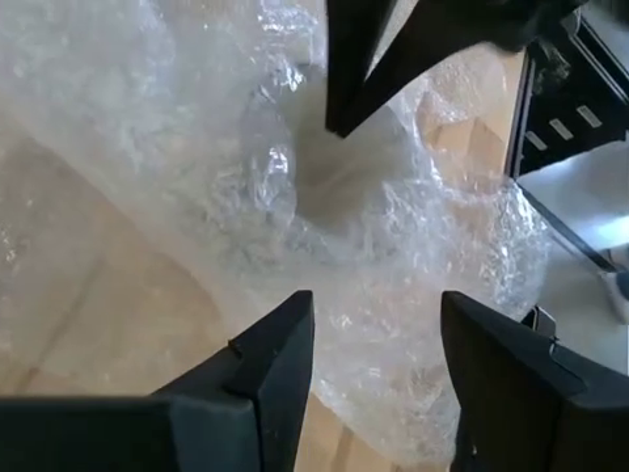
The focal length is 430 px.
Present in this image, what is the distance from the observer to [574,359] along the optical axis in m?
0.07

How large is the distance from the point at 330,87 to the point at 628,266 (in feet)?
8.59

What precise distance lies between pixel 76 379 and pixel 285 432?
0.17 m

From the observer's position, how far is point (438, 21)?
0.11 meters

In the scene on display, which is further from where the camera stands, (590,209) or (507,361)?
(590,209)

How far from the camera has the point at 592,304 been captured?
74.14 inches

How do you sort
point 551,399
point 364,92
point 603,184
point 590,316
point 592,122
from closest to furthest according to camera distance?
point 551,399 < point 364,92 < point 592,122 < point 590,316 < point 603,184

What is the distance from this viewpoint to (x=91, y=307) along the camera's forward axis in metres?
0.21

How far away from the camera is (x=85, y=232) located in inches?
8.50

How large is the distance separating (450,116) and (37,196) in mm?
323

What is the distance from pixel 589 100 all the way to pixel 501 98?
230 millimetres

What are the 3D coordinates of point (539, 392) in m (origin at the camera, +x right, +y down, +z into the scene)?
(0.033, 0.023, 0.060)

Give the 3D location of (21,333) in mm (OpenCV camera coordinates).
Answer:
(-128, 43, 194)

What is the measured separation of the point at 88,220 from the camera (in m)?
0.22

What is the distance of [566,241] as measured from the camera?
6.219ft

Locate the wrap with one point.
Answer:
[315, 197]

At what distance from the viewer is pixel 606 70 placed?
0.55 m

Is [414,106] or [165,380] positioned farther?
[414,106]
